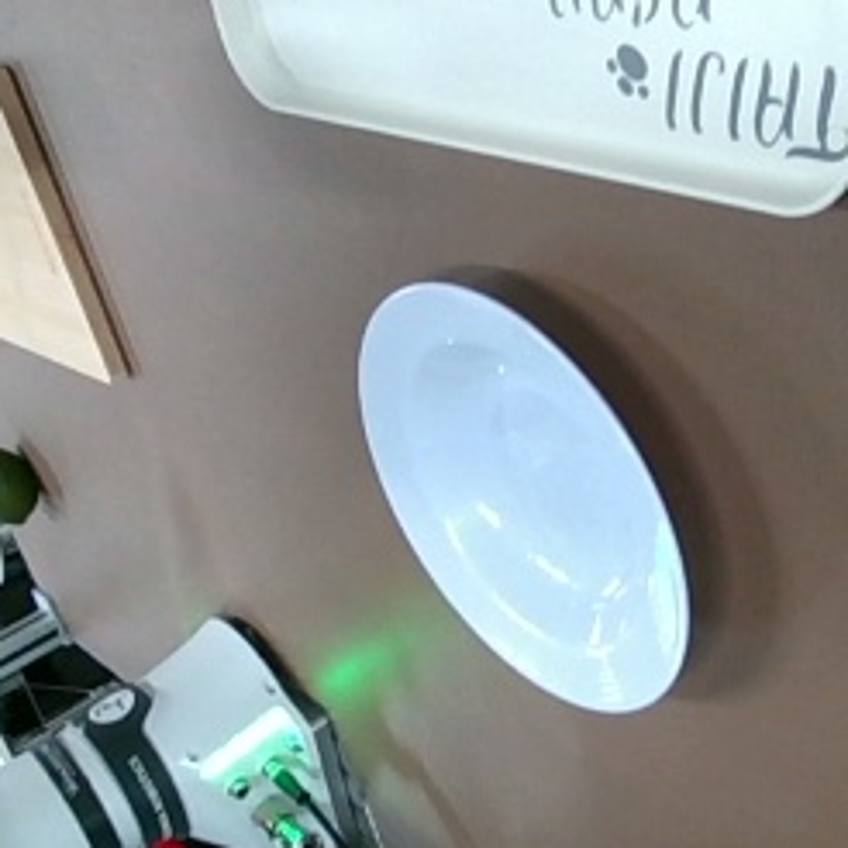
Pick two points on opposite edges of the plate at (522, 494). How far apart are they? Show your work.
Actual span ≈ 21.6 cm
Edges: (390, 295), (657, 697)
Span in pixels = √((657 - 390)² + (697 - 295)²) = 483 px
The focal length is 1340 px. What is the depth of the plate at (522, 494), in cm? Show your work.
Depth = focal length × actual span / span in pixels = 1340 × 21.6 / 483 = 59.9 cm
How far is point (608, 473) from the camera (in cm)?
57.3
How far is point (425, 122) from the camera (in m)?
0.575
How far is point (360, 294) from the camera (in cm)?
69.5
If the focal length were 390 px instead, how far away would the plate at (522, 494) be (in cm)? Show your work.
Depth = focal length × actual span / span in pixels = 390 × 21.6 / 483 = 17.4 cm
